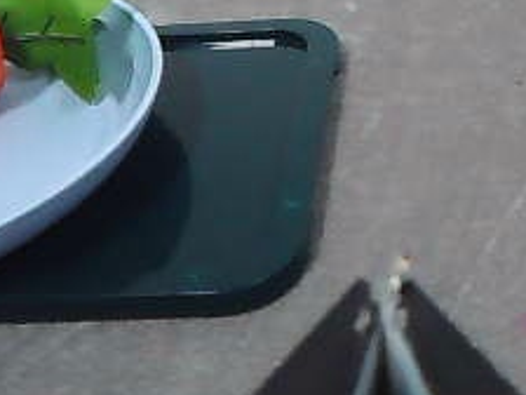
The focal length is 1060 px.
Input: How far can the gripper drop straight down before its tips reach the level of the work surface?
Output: Approx. 12.1 centimetres.
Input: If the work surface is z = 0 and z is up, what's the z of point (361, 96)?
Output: Approx. 0.0 centimetres.
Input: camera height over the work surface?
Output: Approx. 21.3 centimetres.
